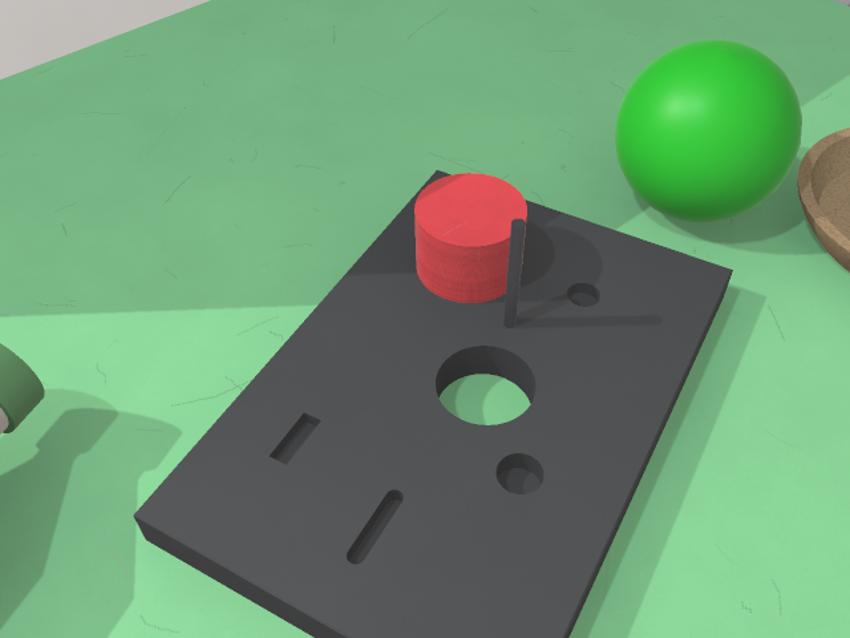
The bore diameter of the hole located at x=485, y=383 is 1.2 inches.
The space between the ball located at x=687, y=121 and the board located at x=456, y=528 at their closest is 0.6 inches.
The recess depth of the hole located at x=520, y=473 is 0.3 inches.
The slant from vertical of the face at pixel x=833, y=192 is 89 deg.
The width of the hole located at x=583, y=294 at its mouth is 0.4 inches.
